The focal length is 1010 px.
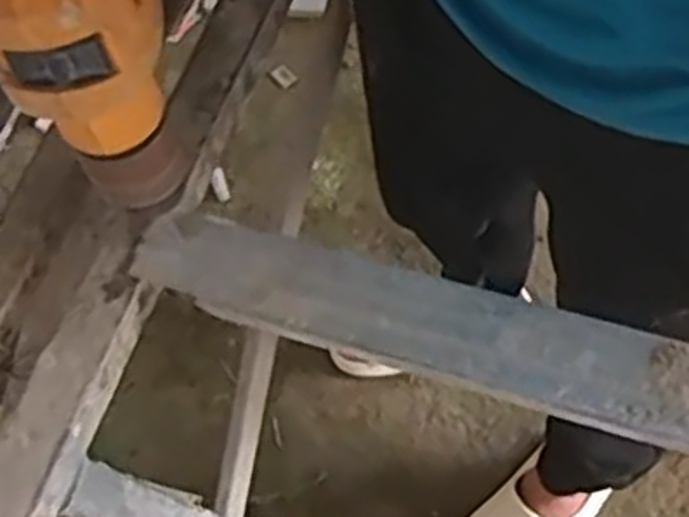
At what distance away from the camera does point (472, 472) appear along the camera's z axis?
1.242 metres

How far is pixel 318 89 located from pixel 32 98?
1.478 feet

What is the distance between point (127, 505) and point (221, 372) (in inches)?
28.92

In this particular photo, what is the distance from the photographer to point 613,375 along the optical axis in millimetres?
446

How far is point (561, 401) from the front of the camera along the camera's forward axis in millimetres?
446

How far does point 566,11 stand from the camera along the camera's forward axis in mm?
435

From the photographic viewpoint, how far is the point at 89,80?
363mm

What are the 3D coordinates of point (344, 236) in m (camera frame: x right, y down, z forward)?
(0.002, -0.030, 1.417)

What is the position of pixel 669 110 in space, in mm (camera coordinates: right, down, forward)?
(146, -66, 445)

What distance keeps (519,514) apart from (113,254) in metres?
0.752

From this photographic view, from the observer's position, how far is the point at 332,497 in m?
1.235

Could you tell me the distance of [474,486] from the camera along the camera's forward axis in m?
1.232

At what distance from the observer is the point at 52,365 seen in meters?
0.487

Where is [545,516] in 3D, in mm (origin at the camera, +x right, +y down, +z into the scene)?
(227, 290, 1116)

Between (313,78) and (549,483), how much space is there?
1.856ft

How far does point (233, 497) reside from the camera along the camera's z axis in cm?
84.2

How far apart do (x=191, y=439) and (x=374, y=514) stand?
24.9 cm
